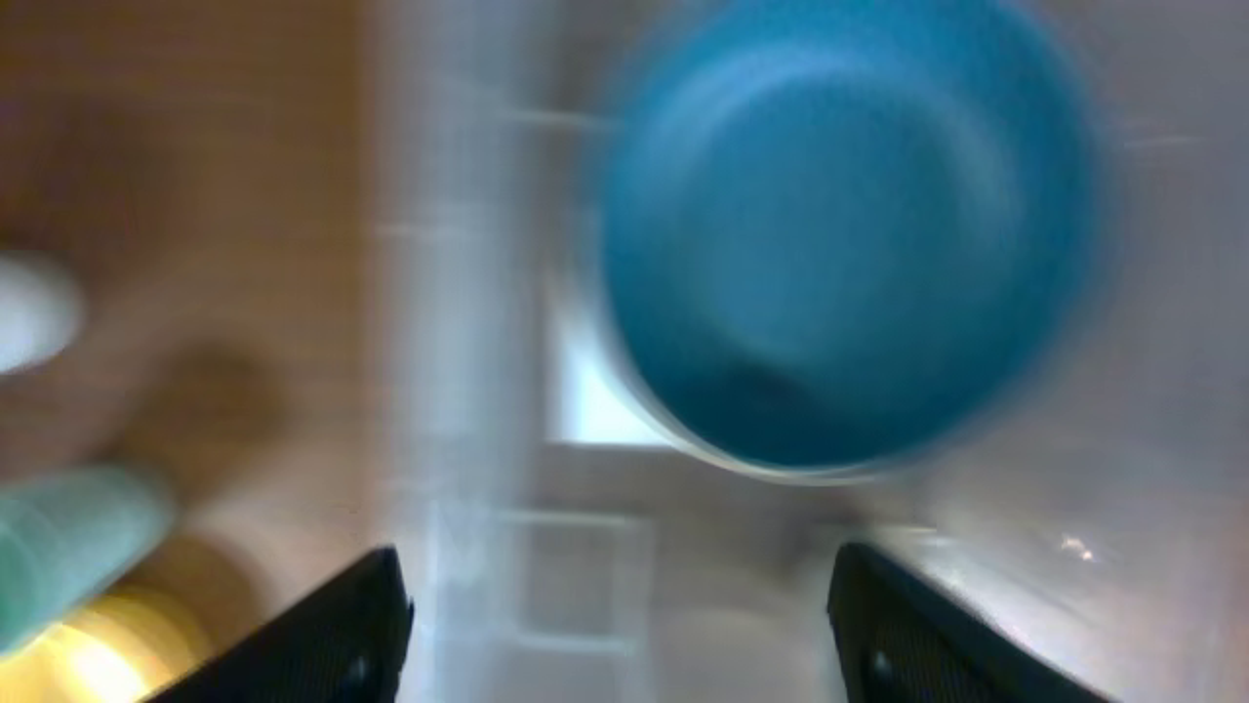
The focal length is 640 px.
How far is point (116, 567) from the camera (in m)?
0.303
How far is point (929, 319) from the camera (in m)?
0.300
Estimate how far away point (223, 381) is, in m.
0.340
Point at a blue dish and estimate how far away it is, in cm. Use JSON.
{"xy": [847, 174], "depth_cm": 29.5}
